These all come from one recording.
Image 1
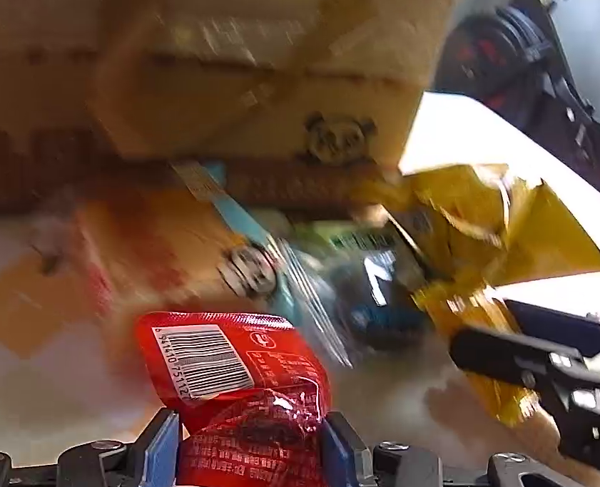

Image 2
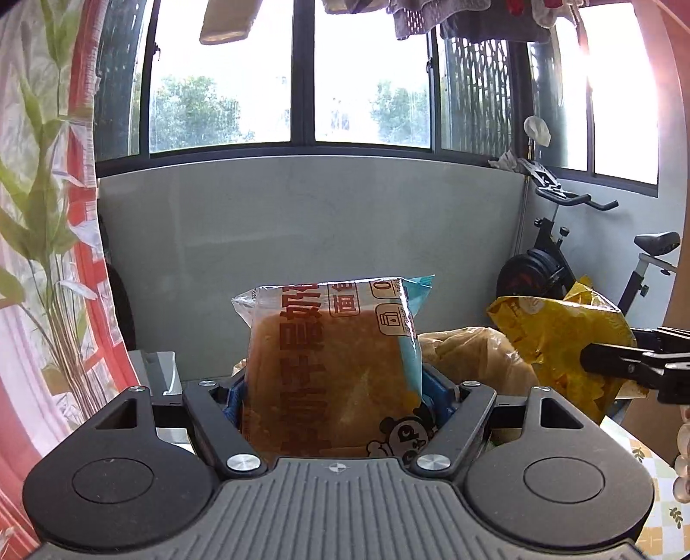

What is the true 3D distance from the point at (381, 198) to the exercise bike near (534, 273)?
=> 34.8 inches
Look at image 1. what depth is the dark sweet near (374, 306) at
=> 9.4 inches
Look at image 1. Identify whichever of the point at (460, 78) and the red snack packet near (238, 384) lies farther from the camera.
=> The point at (460, 78)
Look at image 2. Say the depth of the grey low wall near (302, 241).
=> 54.6 inches
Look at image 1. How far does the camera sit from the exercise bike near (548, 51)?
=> 56.7 inches
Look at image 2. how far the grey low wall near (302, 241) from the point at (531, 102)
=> 70.9 inches
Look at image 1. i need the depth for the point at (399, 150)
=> 13.2 inches
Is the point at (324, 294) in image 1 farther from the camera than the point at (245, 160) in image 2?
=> No
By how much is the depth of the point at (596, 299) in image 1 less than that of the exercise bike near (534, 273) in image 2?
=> 43.3 inches
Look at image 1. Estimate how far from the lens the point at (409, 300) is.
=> 9.9 inches
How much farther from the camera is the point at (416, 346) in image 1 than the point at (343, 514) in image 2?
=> 8.3 inches
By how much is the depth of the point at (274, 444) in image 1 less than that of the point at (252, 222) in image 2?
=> 45.7 inches
